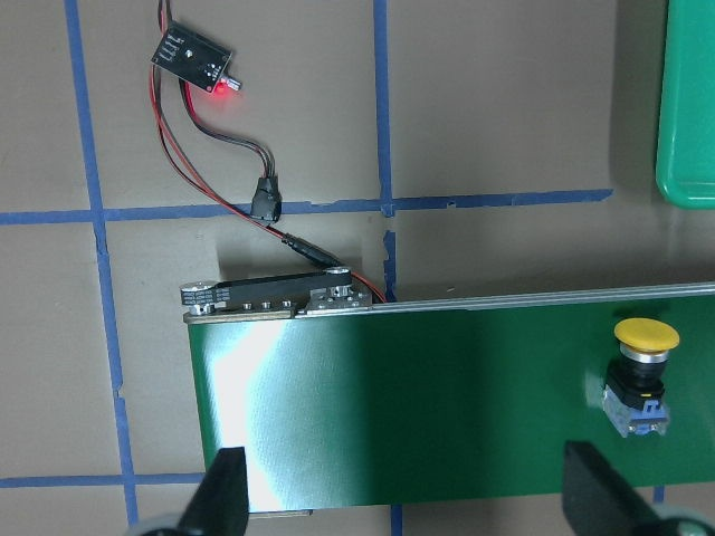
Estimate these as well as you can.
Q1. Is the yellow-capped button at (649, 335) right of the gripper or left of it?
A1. right

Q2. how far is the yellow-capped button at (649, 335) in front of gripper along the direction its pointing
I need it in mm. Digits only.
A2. 198

